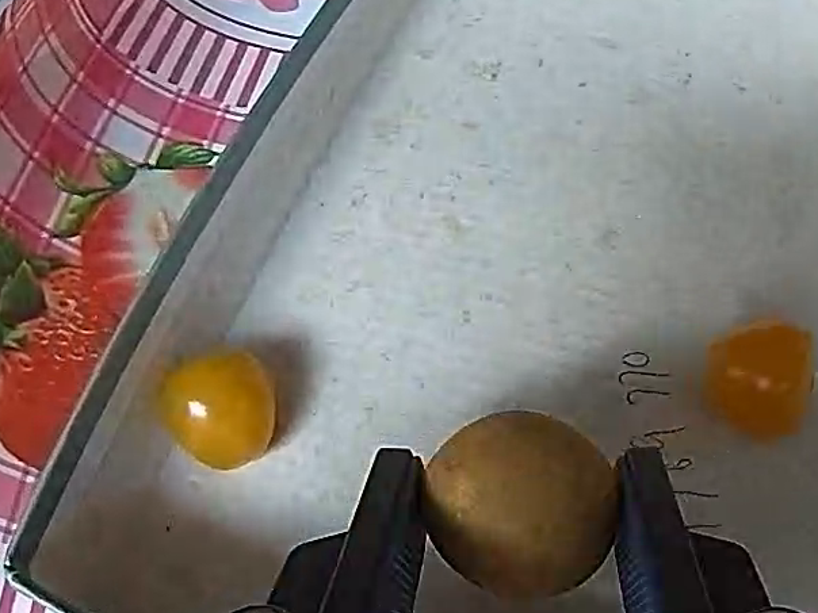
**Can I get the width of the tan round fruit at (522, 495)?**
0.026 metres, roughly.

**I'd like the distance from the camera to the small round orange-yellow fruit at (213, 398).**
I'd say 0.140 metres.

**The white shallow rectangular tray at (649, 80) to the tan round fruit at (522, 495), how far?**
0.140 metres or so.

